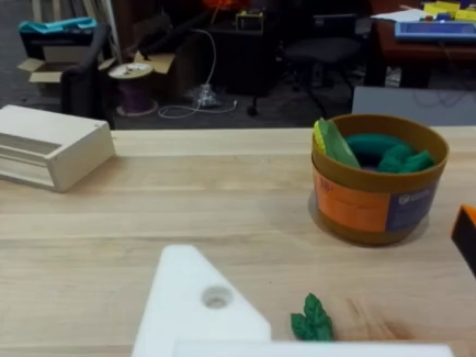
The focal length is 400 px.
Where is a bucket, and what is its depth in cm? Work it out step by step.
Pixel: (374, 203)
Edge pixels: (313, 177), (437, 183)
Size in the image = sqrt((437 - 313)^2 + (183 - 177)^2) = 124 px
Actual size: about 12.1 cm
Distance from the camera = focal length * actual size / size in the image = 400 * 12.1 / 124 = 39.0 cm
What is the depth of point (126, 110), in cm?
293.9
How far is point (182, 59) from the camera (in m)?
3.093
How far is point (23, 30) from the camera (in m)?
2.887
